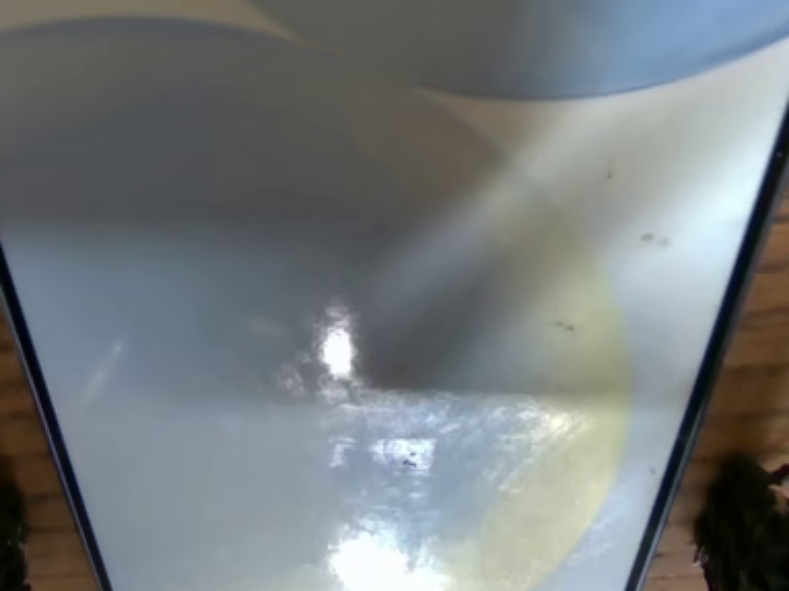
- Say whether the phone at (x=373, y=147) is less than 10 cm from the pincer tips.
- Yes.
